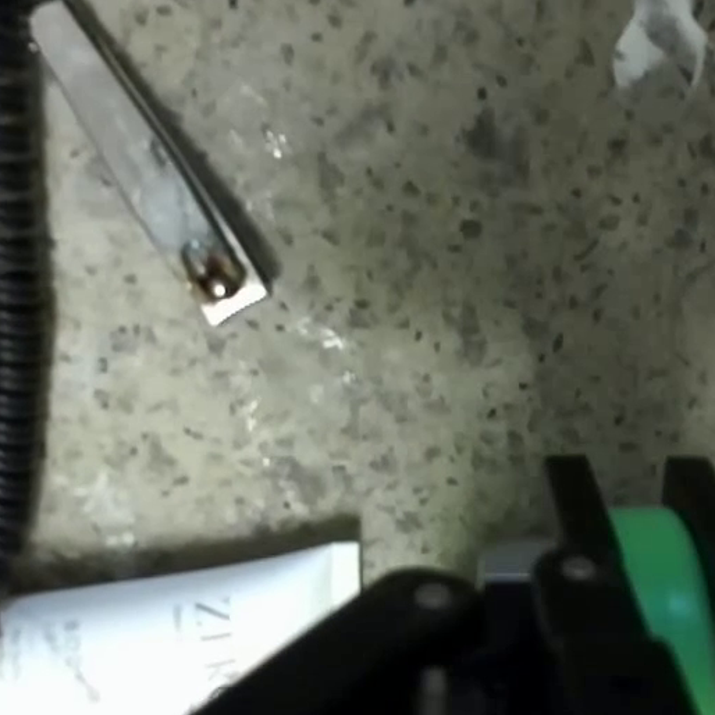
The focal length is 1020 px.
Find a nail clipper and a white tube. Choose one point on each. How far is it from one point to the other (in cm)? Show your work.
Nail clipper: pixel (145, 157), depth ≈ 16.7 cm
White tube: pixel (166, 651), depth ≈ 19.3 cm
Offset in the image plane ≈ 8.7 cm
Depth offset = 19.3 - 16.7 = 2.6 cm
Total distance = sqrt(offset in the image plane^2 + depth offset^2) = sqrt(8.7^2 + 2.6^2) = 9.1 cm
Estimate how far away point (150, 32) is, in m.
0.169
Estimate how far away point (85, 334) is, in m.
0.189
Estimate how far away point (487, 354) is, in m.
0.194
